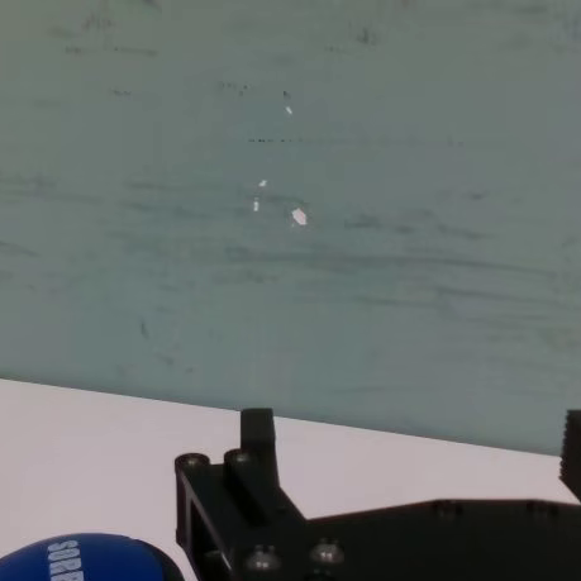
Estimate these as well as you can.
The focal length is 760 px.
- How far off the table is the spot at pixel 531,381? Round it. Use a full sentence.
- Measured up from the table, the spot at pixel 531,381 is at 0.04 m.
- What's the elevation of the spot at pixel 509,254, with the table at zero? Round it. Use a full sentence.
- The spot at pixel 509,254 is 0.11 m above the table.
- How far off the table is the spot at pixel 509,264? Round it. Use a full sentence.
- Relative to the table, the height of the spot at pixel 509,264 is 0.10 m.
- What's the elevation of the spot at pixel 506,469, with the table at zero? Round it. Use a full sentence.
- The spot at pixel 506,469 is 0.00 m above the table.
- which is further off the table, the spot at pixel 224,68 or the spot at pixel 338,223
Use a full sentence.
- Of the spot at pixel 224,68 and the spot at pixel 338,223, the spot at pixel 224,68 is higher.
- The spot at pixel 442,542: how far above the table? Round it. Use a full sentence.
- Relative to the table, the height of the spot at pixel 442,542 is 0.14 m.
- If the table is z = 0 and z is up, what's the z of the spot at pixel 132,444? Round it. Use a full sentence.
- Measured up from the table, the spot at pixel 132,444 is at 0.00 m.
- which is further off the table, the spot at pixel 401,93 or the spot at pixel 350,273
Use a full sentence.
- Of the spot at pixel 401,93 and the spot at pixel 350,273, the spot at pixel 401,93 is higher.
